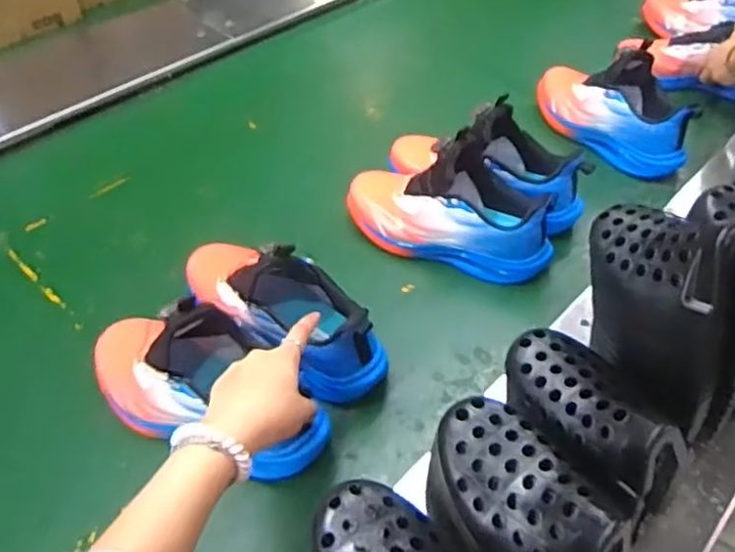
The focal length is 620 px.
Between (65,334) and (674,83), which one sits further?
(674,83)

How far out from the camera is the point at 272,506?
0.605 meters

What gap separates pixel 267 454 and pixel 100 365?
0.731 ft

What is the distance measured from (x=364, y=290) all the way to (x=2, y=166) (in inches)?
24.34

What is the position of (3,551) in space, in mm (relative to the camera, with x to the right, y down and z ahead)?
(-319, 244, 612)

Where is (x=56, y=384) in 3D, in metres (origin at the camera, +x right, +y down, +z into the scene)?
(-0.327, 0.114, 0.718)

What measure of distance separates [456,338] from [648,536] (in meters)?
0.284

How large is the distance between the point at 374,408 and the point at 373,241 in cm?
23.3

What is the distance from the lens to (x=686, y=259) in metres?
0.422

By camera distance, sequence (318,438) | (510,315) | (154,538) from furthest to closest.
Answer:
(510,315)
(318,438)
(154,538)

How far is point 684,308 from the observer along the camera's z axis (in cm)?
42.8

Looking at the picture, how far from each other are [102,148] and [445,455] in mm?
763

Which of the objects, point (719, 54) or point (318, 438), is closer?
point (318, 438)

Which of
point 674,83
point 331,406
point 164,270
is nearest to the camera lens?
point 331,406

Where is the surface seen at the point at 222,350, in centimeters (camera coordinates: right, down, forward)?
(-14.6, 7.5, 67.1)

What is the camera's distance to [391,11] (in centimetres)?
125.0

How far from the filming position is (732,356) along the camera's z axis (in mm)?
461

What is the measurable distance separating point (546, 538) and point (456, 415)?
0.105 m

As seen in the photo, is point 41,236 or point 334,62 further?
point 334,62

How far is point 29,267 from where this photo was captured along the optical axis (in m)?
0.834

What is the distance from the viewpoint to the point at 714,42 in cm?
93.4

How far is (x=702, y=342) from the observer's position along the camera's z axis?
436mm

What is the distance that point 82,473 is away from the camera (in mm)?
649
